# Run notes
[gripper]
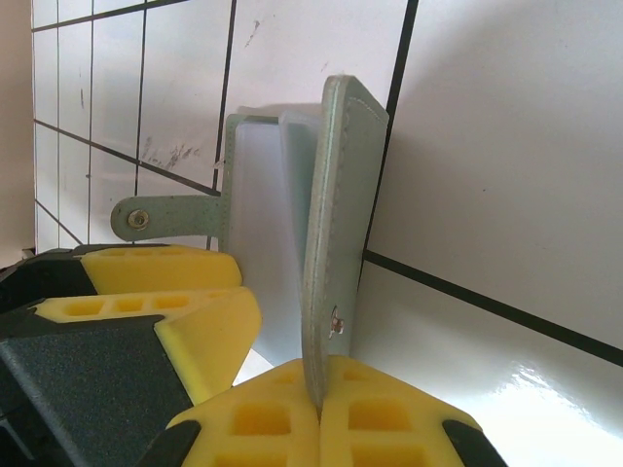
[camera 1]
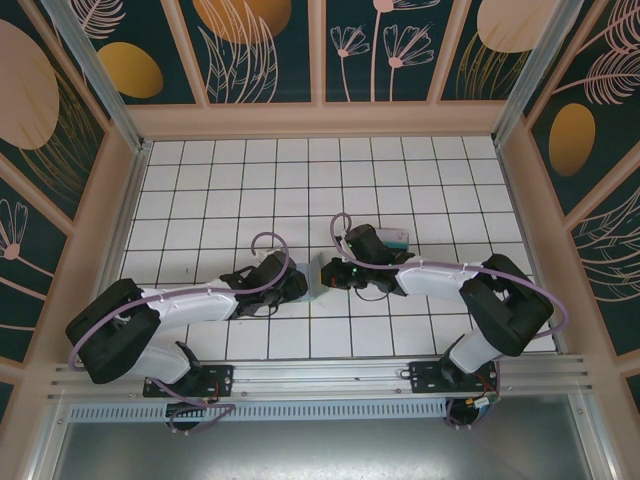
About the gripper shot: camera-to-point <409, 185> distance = 5.0 inches
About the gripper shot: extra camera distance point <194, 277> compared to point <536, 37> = 2.7 inches
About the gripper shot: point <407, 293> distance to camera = 5.1 inches
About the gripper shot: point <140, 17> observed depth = 9.9 inches
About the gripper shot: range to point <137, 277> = 6.2 inches
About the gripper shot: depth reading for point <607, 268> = 3.6 inches
